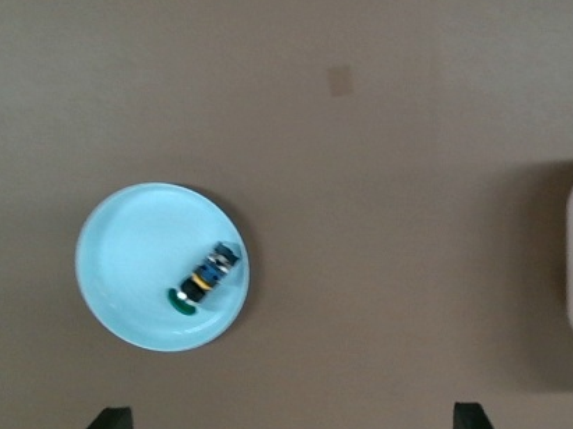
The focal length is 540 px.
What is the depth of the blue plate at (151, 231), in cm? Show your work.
Real size ≈ 18.6 cm
Edges: (75, 266), (247, 266)
Size in pixels = 247 − 75 = 172 px
Depth = focal length × real size / size in pixels = 540 × 18.6 / 172 = 58.4 cm
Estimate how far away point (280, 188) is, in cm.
57.7
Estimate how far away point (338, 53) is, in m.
0.553
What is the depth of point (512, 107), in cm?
55.5
